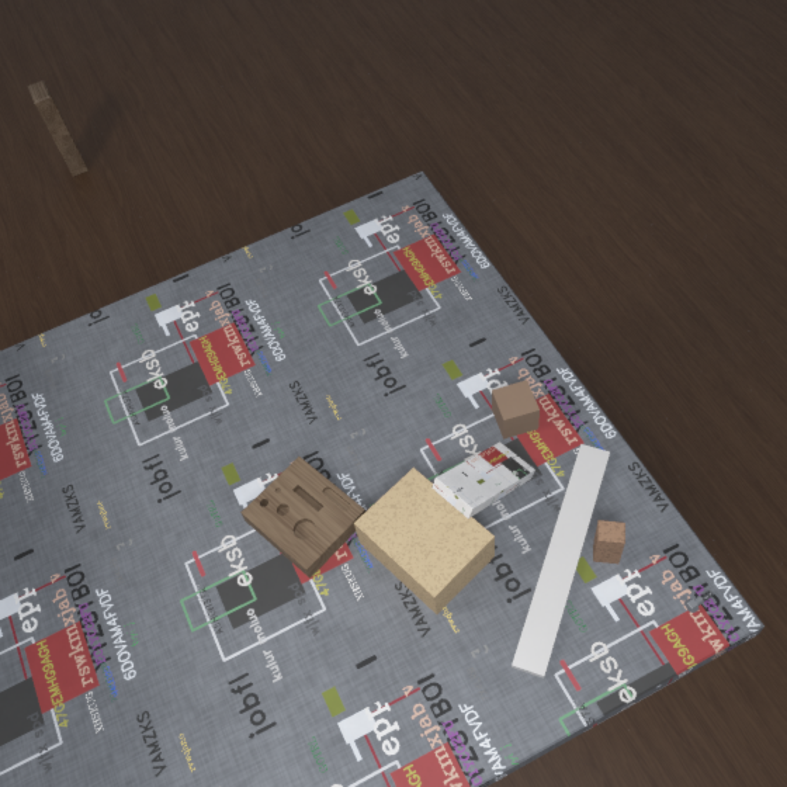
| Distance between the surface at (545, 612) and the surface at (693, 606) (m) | 0.15 |
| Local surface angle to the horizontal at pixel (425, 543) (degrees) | 0 |
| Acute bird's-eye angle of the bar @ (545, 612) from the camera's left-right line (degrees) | 69 |
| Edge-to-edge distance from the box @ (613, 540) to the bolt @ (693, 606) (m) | 0.08 |
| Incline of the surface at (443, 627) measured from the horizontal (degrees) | 0 |
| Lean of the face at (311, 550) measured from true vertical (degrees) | 89 |
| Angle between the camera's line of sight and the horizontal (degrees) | 57 |
